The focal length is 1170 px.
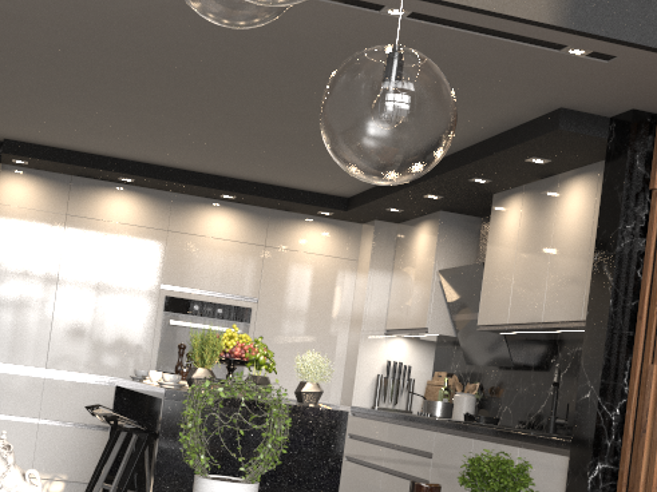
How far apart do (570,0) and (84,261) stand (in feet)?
16.3

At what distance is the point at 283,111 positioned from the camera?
6164 millimetres

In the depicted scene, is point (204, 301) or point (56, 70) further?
point (204, 301)

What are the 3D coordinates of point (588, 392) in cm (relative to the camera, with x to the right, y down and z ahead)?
(116, 66, 522)

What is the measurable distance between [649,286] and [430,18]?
161 centimetres

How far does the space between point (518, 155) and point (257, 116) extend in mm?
1402

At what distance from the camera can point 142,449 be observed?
5.66m

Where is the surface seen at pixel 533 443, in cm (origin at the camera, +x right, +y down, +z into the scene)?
(100, 97, 568)

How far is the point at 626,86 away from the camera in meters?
4.95

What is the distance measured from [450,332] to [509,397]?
710 millimetres

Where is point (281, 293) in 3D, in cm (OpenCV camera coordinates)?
(-35, 36, 883)

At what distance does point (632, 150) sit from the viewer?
5.26 metres

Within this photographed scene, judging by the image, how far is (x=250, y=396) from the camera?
3818mm

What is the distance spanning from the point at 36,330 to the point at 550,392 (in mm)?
3684

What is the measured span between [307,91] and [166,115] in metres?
1.21

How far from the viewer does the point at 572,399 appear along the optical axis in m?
6.64

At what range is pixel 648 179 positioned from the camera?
5274 millimetres

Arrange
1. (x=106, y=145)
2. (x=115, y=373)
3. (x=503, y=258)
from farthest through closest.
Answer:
(x=115, y=373), (x=106, y=145), (x=503, y=258)

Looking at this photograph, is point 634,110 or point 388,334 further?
point 388,334

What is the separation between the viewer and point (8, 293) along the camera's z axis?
27.2ft

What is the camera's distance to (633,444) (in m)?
5.05

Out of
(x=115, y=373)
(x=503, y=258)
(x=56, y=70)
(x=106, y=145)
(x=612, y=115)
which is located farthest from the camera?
(x=115, y=373)

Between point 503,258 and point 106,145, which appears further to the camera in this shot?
point 106,145
